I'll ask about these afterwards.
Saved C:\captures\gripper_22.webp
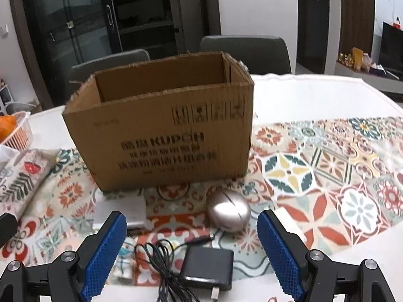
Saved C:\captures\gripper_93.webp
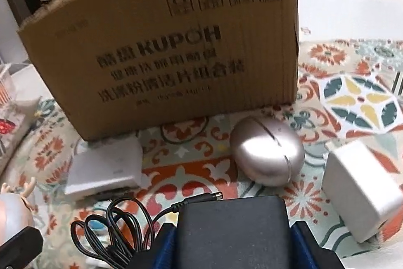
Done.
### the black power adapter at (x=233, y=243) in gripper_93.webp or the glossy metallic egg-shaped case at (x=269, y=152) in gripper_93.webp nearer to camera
black power adapter

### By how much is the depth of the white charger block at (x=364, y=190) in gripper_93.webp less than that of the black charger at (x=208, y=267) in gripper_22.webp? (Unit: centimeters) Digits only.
6.0

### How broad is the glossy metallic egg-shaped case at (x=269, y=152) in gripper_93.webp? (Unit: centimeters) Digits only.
5.9

